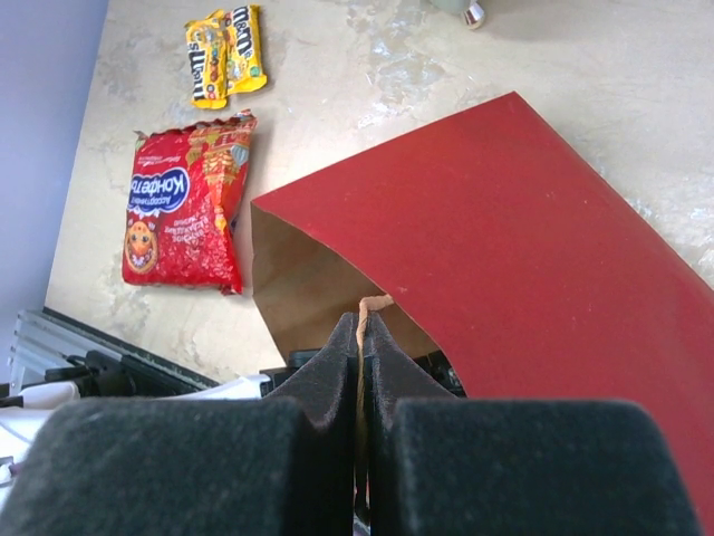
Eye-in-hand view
- does pixel (692, 36) sit further than 90 cm away from the lens
- No.
- For this image, determine the depth of pixel (199, 287). Answer in cm.
- 61.6 cm.
- What's the depth to pixel (556, 150)? Answer in cm.
- 34.9 cm.
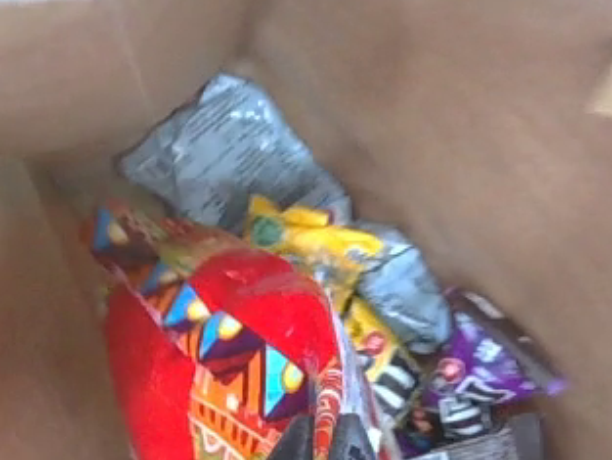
- does pixel (421, 304) sit further than 73 cm away from the lens
- No.
- For this image, determine the depth of pixel (307, 81). Answer in cm.
- 32.2 cm.
- What's the depth to pixel (415, 353)? Answer in cm.
- 33.9 cm.
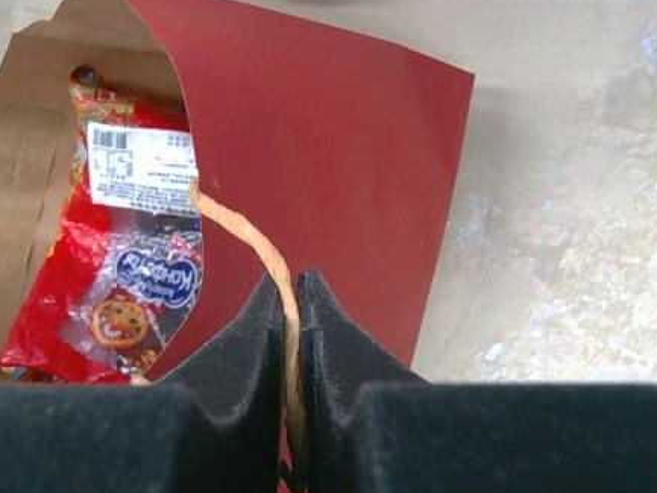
- does pixel (595, 204) sit further than 70 cm away from the lens
- No.
- For this image, determine the depth of pixel (20, 131). Answer in cm.
- 39.8 cm.
- What's the depth to pixel (607, 337)? Answer in cm.
- 45.0 cm.
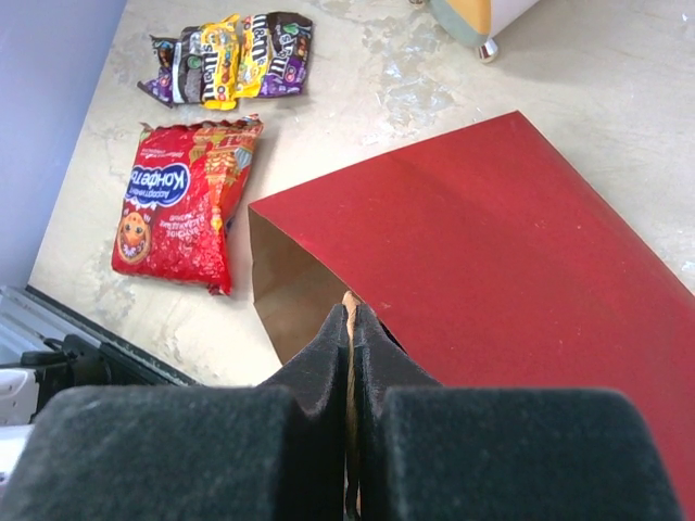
- does pixel (188, 58) sit further than 25 cm away from the lens
- Yes.
- For this image, determine the depth of pixel (305, 351). Answer in cm.
- 10.0 cm.
- What's the depth to pixel (583, 63)? Answer in cm.
- 44.3 cm.
